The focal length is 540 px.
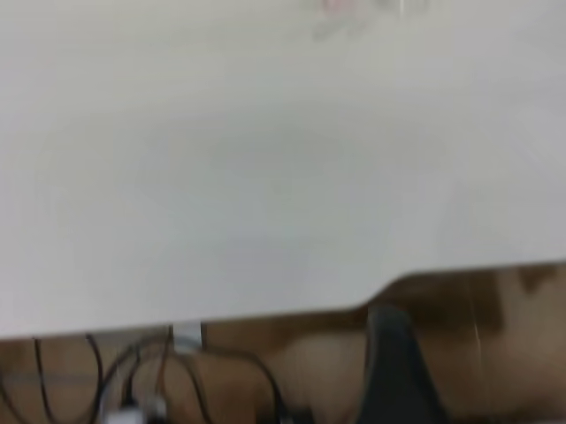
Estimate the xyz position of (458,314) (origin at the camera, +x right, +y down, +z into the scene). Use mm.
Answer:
(350, 200, 1125)

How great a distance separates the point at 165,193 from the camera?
466mm

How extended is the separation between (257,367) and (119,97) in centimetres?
80.1

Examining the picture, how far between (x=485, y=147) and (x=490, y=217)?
0.207ft

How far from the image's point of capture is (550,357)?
3.608 feet

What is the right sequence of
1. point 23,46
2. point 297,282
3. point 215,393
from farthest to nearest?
point 215,393 > point 23,46 > point 297,282

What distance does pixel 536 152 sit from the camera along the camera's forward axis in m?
0.474

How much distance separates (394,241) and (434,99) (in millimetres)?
135

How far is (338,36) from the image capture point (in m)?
0.498

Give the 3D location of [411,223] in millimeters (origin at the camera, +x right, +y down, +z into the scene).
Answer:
(104, 5, 461)

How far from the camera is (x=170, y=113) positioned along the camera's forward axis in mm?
482

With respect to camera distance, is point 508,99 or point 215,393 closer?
point 508,99

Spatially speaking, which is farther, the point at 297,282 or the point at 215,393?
the point at 215,393

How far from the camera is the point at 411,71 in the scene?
0.490 metres

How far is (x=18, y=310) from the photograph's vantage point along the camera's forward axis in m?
0.445

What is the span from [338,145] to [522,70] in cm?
18.0

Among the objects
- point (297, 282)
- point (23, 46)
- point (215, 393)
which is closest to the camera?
point (297, 282)

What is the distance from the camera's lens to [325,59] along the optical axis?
0.493m

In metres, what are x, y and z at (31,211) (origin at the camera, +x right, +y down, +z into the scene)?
(-0.218, -0.006, 0.463)

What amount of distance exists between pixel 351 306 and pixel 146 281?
171 millimetres

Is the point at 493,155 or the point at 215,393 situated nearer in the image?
the point at 493,155

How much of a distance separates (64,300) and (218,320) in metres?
0.127

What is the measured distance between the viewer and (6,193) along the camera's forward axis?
0.466m
